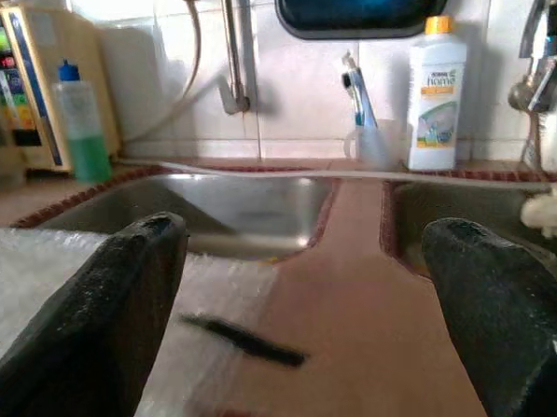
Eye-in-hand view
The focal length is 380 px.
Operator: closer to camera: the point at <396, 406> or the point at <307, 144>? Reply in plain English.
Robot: The nearer one is the point at <396, 406>.
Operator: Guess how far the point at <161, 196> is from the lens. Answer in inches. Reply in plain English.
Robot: About 28.2 inches.
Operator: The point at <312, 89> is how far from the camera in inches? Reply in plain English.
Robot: Estimated at 26.1 inches.
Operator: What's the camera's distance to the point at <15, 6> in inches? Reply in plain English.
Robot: I'd estimate 22.3 inches.
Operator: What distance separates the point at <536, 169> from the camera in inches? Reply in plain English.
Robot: Looks like 21.8 inches.
